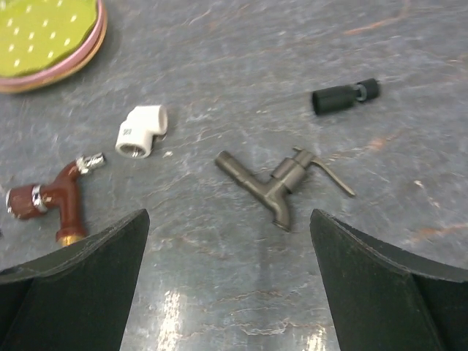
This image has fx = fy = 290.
Slicing the image top to bottom at a point between the white elbow fitting and the grey faucet at (289, 173), would the grey faucet at (289, 173) be in the right or left half?
right
From which side of the photo should a sideways-moving cover start so that the brown faucet at (28, 201) stays visible longer than the white elbow fitting, right or left?
right
If something struck the brown faucet at (28, 201) on its left as seen in the photo, would the brown faucet at (28, 201) move toward the middle or the edge of the frame?
the middle
